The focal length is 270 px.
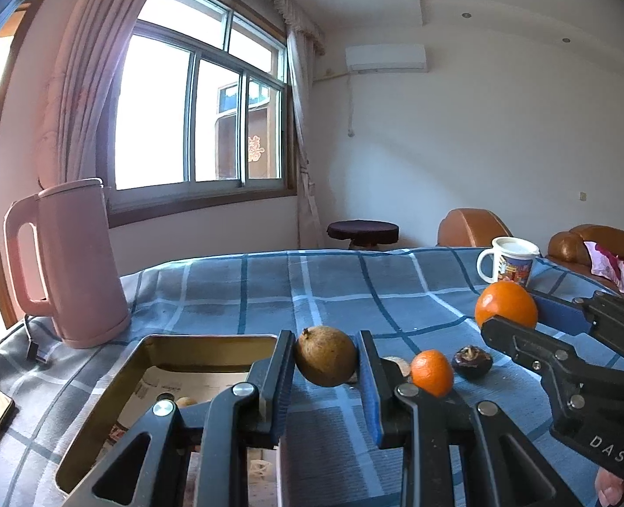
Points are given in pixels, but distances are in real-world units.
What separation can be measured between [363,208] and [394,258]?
2245 mm

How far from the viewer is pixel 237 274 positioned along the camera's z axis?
1.448ft

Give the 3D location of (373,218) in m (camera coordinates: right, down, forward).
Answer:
(0.613, -0.359, 2.641)

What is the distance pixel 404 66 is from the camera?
199.2cm

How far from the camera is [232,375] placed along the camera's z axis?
0.248 meters

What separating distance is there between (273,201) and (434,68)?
206.6cm

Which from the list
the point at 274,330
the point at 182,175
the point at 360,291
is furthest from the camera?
the point at 182,175

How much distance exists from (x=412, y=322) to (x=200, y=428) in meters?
0.342

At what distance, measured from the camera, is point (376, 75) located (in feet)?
7.301

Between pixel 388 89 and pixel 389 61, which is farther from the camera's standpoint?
pixel 388 89

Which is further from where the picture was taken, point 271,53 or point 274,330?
point 271,53

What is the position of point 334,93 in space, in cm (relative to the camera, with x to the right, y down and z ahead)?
(21.7, -165.9, 243.2)

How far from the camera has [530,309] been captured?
11.0cm

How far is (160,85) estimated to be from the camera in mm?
1086

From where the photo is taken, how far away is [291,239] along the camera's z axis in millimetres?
2533

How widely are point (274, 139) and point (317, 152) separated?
549 millimetres

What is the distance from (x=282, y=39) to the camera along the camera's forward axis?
6.240 feet
